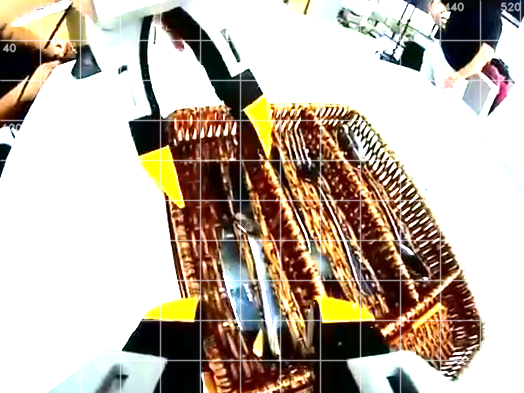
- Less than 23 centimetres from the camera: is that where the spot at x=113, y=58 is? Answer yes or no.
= yes
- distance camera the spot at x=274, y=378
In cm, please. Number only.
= 12.6
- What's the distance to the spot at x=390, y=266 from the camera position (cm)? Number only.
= 19.6
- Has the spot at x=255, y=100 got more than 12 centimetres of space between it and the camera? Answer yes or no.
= yes
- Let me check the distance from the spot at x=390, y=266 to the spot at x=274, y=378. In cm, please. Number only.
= 13.9
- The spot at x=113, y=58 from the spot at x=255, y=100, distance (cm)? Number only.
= 10.0
